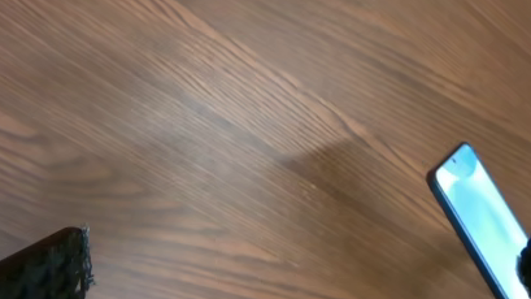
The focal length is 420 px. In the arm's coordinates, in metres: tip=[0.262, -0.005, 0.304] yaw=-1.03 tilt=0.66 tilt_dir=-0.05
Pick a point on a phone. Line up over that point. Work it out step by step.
Phone: at (483, 220)
Spot straight below the gripper: (161, 163)
Error right in the image: about 0.201 m
Error up in the image: about -0.032 m
Image right, in the arm's axes = (cos(yaw), sin(yaw)) = (cos(-1.03), sin(-1.03)) = (0.515, -0.857)
Image up, in the arm's axes = (-sin(yaw), cos(yaw)) = (0.857, 0.515)
Move = error right * image right + error up * image up = 0.201 * (0.515, -0.857) + (-0.032) * (0.857, 0.515) = (0.076, -0.189) m
Goal = tip + move = (0.262, -0.005) + (0.076, -0.189) = (0.338, -0.194) m
Distance to move = sqrt(0.076^2 + (-0.189)^2) = 0.204 m
Already lined up (within 0.02 m)? 0.204 >= 0.02, so no
